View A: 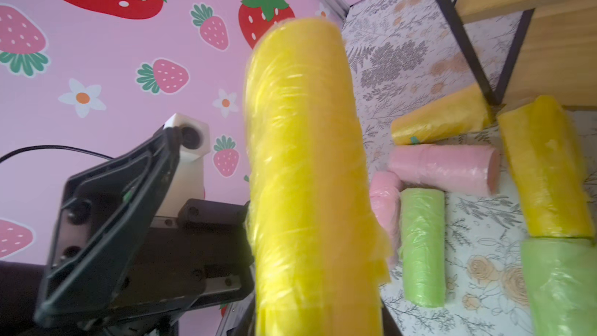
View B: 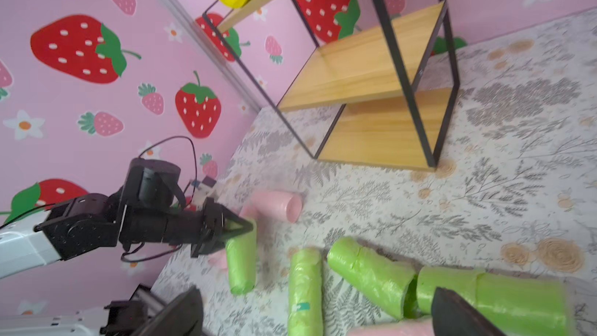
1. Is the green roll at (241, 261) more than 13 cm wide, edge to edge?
nope
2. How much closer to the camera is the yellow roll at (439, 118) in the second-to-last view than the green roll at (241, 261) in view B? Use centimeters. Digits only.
8.9
